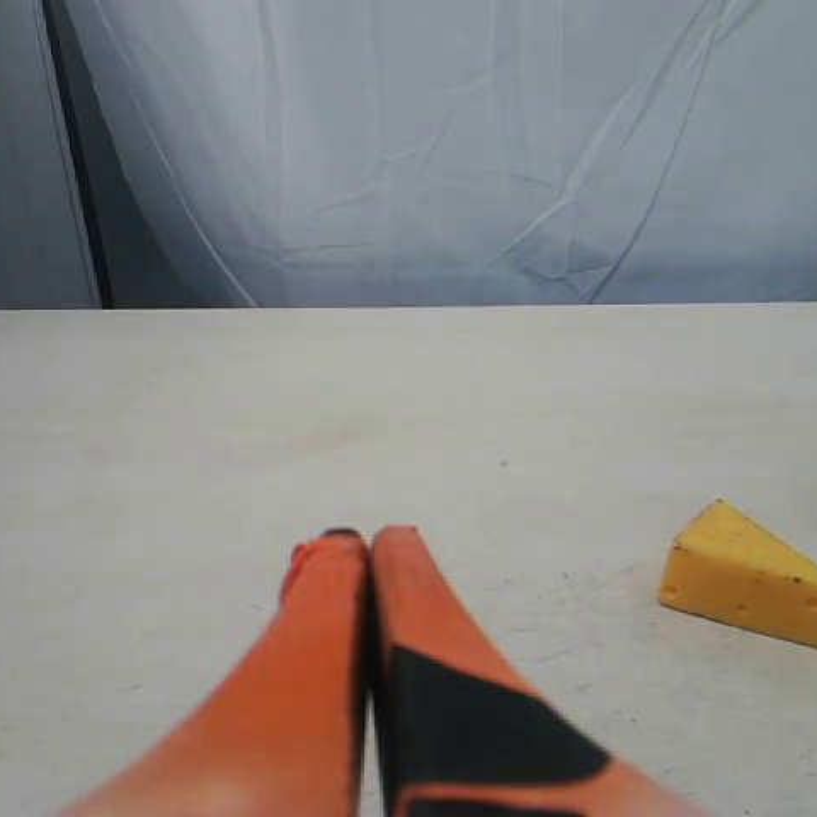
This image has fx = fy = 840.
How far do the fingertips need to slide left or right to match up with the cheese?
right: 6.2 inches

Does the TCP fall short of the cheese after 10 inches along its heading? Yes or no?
no

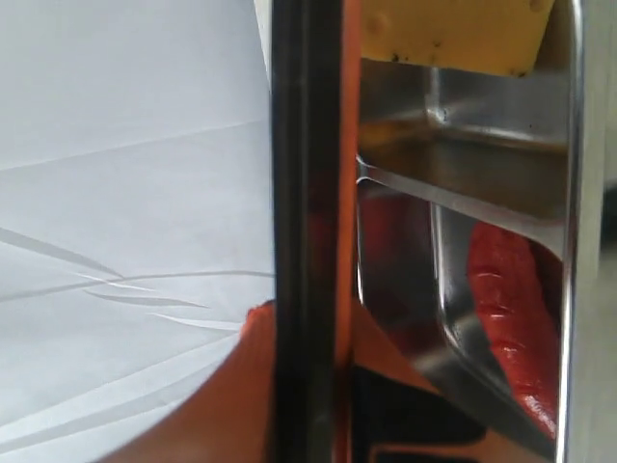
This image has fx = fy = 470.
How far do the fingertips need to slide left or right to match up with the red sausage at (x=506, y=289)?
right: 3.1 inches

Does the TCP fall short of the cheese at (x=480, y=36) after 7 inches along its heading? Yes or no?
no

